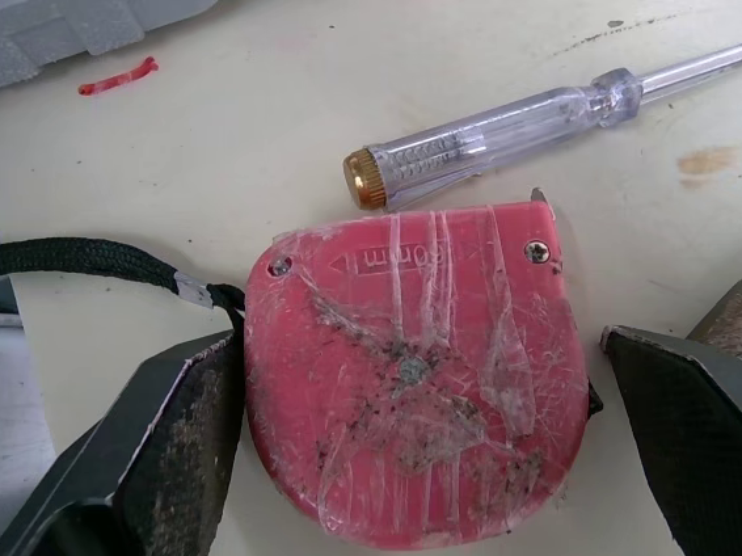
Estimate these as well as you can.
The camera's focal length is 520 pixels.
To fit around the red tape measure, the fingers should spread 5.6cm.
